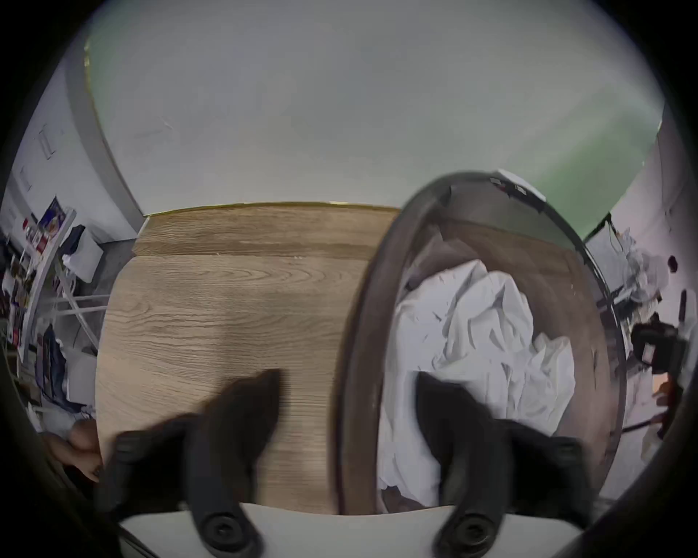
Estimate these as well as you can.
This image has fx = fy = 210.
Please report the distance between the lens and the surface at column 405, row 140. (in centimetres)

21.2 cm

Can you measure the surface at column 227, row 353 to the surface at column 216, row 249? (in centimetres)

13.9 cm

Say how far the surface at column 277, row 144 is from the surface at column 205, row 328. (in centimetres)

22.9 cm

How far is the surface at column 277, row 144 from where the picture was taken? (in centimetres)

20.4 cm

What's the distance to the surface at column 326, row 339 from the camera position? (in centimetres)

21.0 cm

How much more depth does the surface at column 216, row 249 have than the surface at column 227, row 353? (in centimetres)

5.4 cm

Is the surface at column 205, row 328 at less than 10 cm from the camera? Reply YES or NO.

NO

